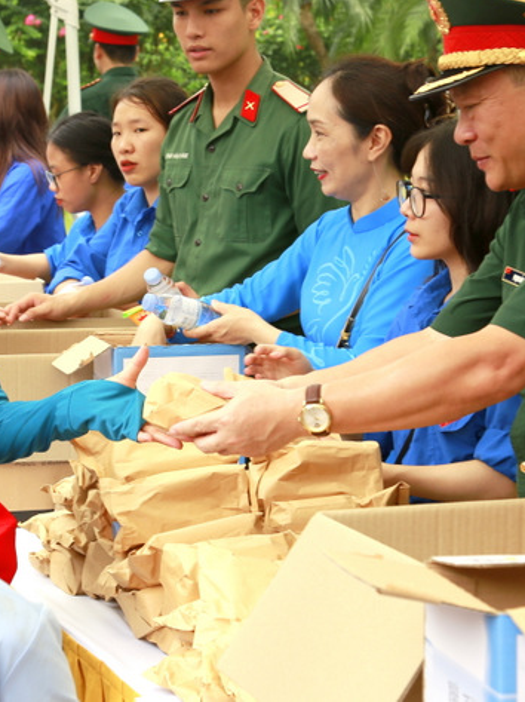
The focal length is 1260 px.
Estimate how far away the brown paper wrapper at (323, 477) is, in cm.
241.4
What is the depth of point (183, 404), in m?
2.486
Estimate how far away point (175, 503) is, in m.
2.480
